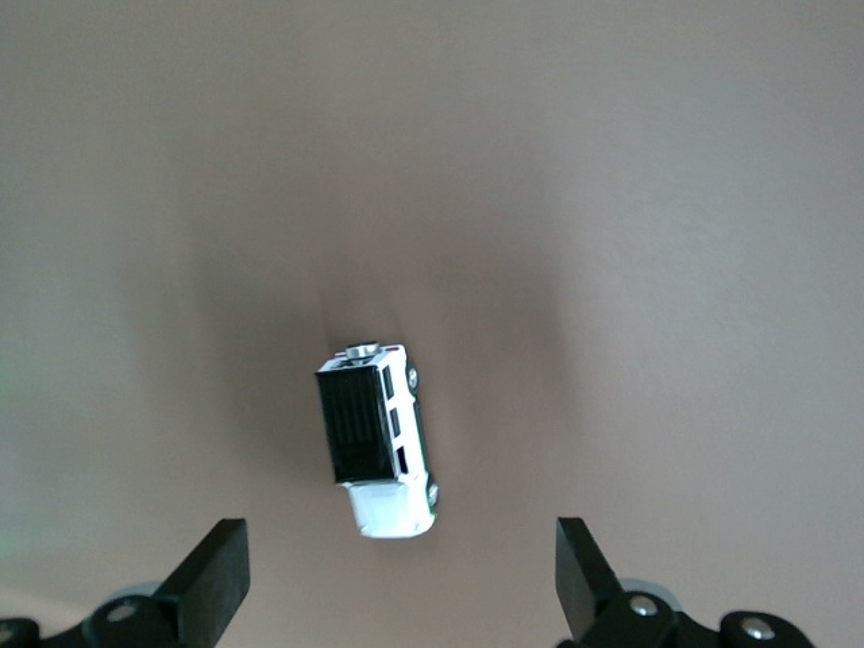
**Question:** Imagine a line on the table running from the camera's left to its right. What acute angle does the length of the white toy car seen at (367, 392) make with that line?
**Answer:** 81 degrees.

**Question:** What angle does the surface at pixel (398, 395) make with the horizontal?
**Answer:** 83 degrees.

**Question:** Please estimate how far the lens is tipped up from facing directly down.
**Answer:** 17 degrees.

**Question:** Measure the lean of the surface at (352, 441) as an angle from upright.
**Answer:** 89 degrees.

